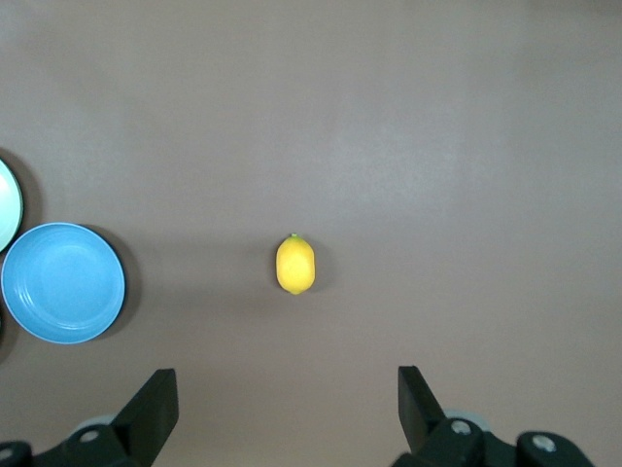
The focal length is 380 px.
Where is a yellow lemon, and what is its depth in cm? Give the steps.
Location: (295, 265)
Endpoints: (295, 234), (295, 294)
Apparent span = 294 - 234 = 60 px
Real span ~ 8.9 cm
Distance = focal length * real span / apparent span = 380 * 8.9 / 60 = 56.4 cm
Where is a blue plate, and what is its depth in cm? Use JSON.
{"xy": [63, 282], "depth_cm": 60.9}
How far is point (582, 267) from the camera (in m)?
0.607
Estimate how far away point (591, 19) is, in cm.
57.5
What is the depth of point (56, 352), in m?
0.631
